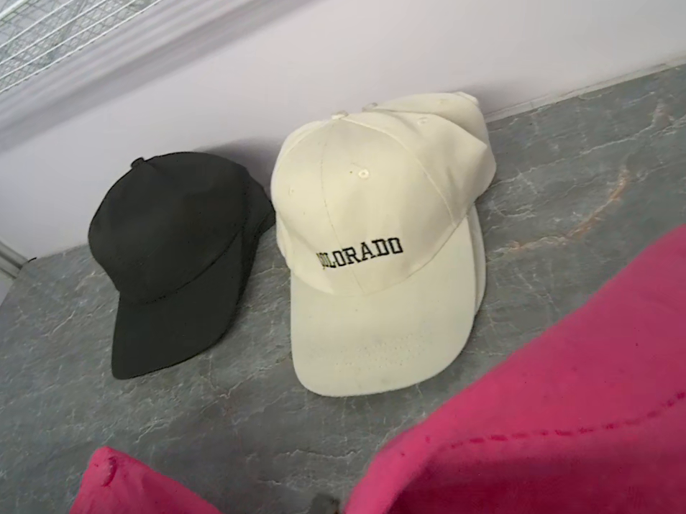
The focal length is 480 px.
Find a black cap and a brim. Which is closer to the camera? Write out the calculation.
Black cap: pixel (183, 218), depth ≈ 48.1 cm
Brim: pixel (369, 344), depth ≈ 38.6 cm
Depths: 38.6 < 48.1
Answer: brim
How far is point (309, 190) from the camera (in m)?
0.376
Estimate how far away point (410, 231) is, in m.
0.371
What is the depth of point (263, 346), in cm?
46.5
